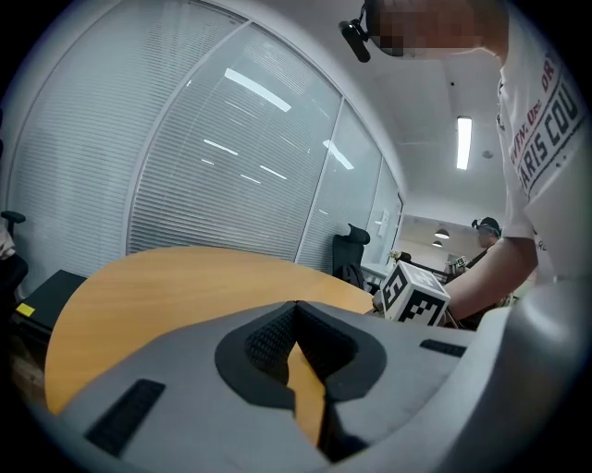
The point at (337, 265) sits 49.4 inches from the camera.
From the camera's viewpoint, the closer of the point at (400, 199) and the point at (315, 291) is the point at (315, 291).
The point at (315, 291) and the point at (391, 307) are 16.0 inches apart.
